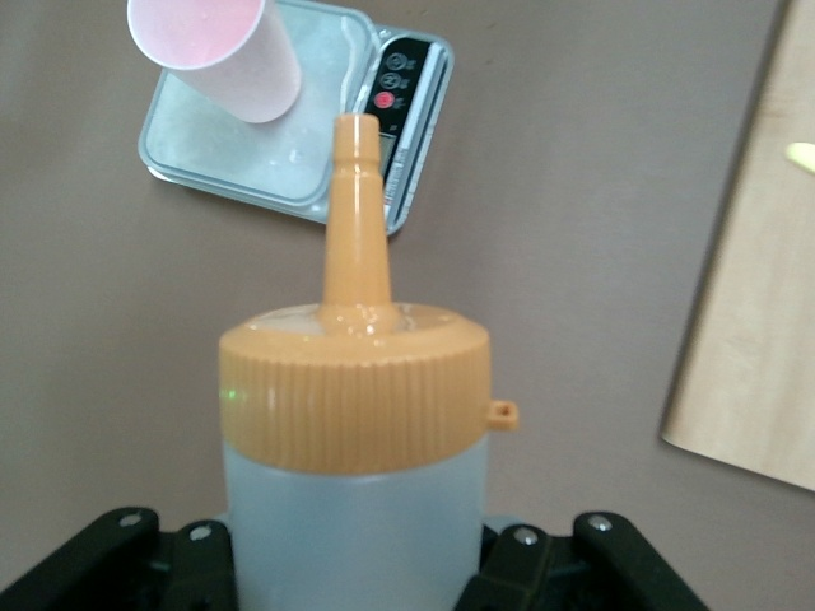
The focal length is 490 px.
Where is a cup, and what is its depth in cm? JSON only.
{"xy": [218, 45], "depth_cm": 25.4}
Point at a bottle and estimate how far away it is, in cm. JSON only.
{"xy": [353, 421], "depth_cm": 6.9}
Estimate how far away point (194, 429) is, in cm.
36.4
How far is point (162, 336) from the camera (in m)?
0.37
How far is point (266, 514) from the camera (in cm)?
7.6
